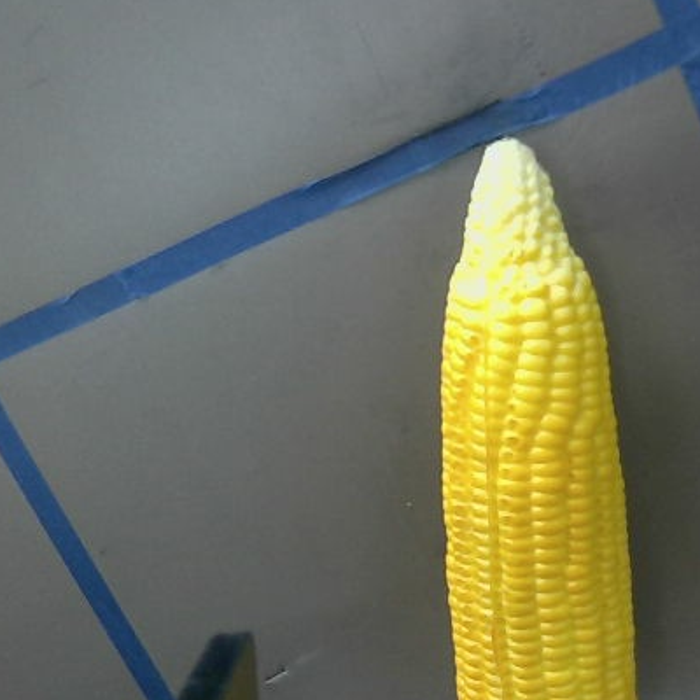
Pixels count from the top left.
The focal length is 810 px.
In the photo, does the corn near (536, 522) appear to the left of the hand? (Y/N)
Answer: N
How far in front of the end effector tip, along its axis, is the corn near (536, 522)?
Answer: About 4.3 cm along the axis.
